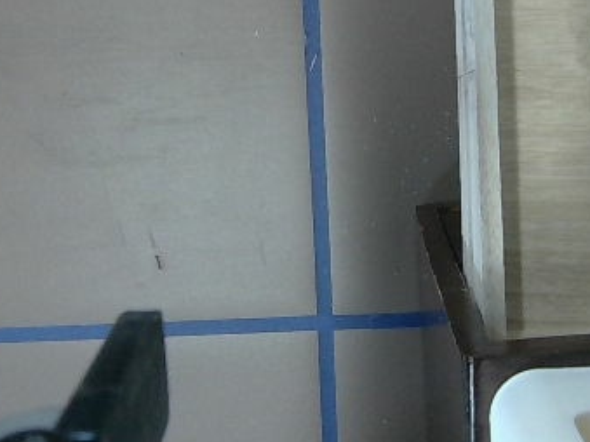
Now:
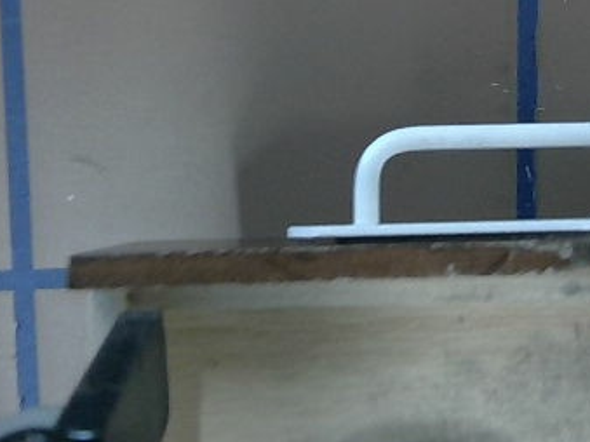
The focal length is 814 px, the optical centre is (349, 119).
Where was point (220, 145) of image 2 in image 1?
out of view
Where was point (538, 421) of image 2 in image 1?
out of view
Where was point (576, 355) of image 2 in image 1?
out of view
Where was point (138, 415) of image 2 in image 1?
on the gripper
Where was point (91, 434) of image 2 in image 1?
on the gripper
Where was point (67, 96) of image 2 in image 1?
out of view
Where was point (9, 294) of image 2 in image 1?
out of view
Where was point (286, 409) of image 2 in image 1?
out of view
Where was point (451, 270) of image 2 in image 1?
out of view
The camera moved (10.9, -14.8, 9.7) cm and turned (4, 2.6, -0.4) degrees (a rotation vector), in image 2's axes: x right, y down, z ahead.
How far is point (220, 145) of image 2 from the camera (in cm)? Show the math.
Match in image 1: out of view, so can't triangulate
Depth by eye ≈ 38.1 cm
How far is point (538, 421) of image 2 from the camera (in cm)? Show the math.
Match in image 1: out of view, so can't triangulate
Depth by eye ≈ 28.6 cm
